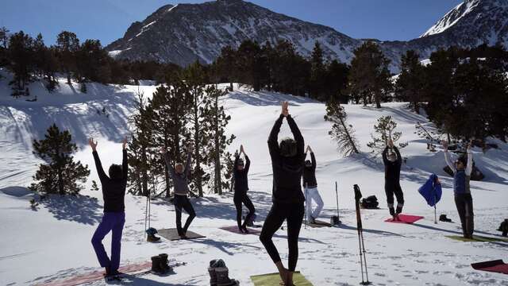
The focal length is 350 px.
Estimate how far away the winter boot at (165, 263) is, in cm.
598.0
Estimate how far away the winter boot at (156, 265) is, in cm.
597.3
